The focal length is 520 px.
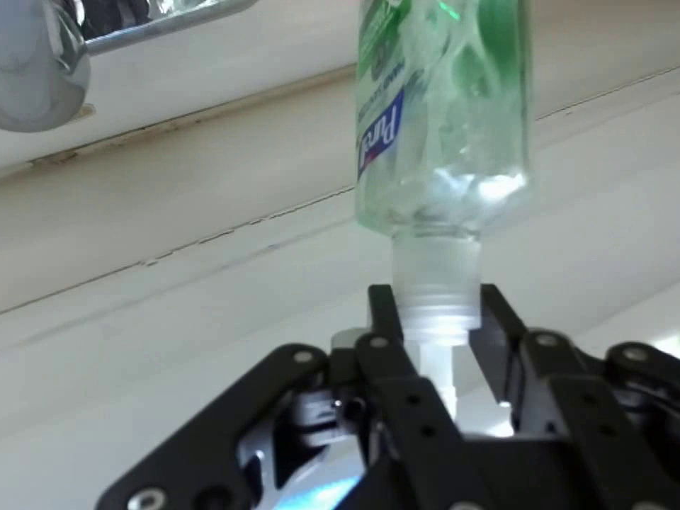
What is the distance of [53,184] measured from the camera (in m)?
0.294

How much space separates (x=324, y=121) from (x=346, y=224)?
0.234 feet

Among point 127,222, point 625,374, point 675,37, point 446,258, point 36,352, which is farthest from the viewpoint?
point 675,37

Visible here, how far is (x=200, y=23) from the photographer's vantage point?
291mm

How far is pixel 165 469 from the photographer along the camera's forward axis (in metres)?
0.086

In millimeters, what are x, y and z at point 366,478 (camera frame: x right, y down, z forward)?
(4, 38, 87)

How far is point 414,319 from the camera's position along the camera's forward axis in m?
0.156

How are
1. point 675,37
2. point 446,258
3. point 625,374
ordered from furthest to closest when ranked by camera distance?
1. point 675,37
2. point 446,258
3. point 625,374

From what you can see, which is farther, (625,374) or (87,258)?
(87,258)

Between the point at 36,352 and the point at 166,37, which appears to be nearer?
the point at 36,352

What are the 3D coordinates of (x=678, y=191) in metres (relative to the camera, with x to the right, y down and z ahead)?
(0.207, -0.039, 0.319)

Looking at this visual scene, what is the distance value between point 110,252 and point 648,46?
16.14 inches

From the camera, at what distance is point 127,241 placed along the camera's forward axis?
28.0 cm

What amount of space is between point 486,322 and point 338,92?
0.769 ft

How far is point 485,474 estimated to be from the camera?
0.280 ft

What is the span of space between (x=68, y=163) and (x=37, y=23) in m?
0.157

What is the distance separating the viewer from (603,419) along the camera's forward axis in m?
0.092

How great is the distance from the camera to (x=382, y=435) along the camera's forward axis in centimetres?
9.4

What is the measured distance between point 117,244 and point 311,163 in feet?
0.386

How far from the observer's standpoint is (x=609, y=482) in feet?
0.244

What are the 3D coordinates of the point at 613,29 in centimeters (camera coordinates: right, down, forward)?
(21.3, -17.6, 40.6)

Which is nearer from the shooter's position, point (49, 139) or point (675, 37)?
point (49, 139)

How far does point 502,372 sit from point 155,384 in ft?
0.537
